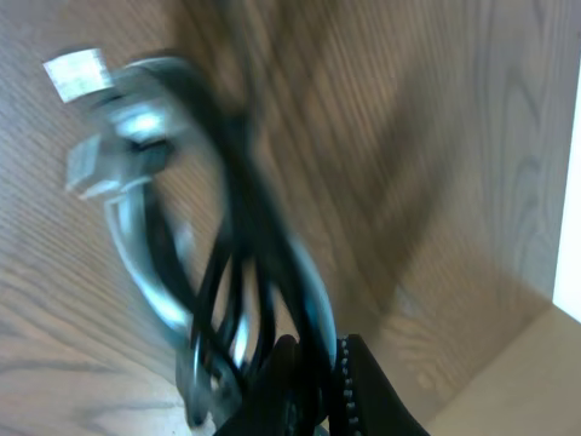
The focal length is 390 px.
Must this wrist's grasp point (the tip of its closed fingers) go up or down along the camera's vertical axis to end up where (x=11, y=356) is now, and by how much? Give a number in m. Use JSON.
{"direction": "down", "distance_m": 0.054}

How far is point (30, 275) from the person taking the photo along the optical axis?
24.0cm

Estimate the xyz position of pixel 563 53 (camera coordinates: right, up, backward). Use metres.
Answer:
(0.279, 0.168, -0.377)

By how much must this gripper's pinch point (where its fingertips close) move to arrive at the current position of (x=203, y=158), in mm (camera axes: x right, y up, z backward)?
(-60, 71, -156)

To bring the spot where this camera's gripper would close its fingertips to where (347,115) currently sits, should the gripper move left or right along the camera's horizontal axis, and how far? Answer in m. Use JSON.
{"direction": "right", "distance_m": 0.036}

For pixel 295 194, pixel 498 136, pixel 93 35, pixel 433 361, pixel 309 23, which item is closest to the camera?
pixel 93 35

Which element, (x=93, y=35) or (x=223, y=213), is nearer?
(x=93, y=35)

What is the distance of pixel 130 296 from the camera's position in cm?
28.1

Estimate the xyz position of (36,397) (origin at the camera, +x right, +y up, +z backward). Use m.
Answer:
(-0.177, -0.126, -0.289)

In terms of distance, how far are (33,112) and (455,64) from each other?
29.4 centimetres

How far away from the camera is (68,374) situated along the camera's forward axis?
0.291 m

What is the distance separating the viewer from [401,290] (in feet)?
1.512

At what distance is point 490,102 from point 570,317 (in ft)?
2.284

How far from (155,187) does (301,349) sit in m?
0.185

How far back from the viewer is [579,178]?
1.692 ft

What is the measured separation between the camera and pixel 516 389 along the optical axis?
782 millimetres

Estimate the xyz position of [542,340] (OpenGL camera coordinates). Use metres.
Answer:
(0.550, -0.268, -0.809)

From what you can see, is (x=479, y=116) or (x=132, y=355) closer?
(x=132, y=355)

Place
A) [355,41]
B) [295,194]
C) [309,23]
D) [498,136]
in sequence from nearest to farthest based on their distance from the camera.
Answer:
[309,23]
[355,41]
[295,194]
[498,136]

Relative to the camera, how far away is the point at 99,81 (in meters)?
0.203

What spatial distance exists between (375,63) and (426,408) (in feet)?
2.399

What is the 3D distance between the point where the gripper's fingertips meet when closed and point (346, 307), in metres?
0.338

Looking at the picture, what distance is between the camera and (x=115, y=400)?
12.90 inches

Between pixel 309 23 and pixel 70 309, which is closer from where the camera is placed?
pixel 309 23

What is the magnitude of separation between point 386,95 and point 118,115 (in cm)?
18.7

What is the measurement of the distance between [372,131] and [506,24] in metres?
0.152

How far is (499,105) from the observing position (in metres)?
0.370
